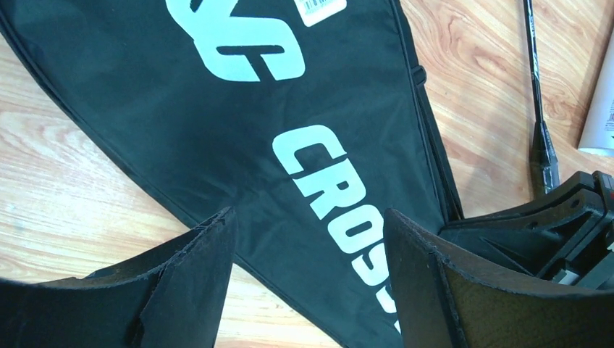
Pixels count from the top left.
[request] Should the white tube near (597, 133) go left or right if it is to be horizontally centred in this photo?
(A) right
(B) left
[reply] B
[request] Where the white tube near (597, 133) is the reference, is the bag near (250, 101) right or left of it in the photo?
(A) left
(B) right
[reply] A
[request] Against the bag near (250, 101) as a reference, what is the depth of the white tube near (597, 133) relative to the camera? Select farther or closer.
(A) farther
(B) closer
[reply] A
